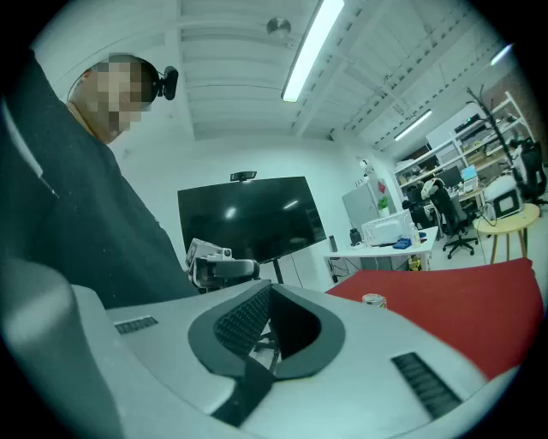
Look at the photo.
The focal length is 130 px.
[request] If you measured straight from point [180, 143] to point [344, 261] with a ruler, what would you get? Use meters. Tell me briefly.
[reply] Close to 2.93 m.
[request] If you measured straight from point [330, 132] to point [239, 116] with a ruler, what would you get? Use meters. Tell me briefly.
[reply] Close to 1.90 m.
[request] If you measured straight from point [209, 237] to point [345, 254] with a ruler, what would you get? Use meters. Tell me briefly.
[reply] Close to 1.40 m.
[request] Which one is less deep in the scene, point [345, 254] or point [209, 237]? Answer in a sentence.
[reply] Point [209, 237] is closest.
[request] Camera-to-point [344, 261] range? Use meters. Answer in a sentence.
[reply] I'd estimate 1.67 m.
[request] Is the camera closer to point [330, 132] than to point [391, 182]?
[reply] yes
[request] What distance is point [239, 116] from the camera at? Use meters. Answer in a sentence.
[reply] That's 1.59 m.
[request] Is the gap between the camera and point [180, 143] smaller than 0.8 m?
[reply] no
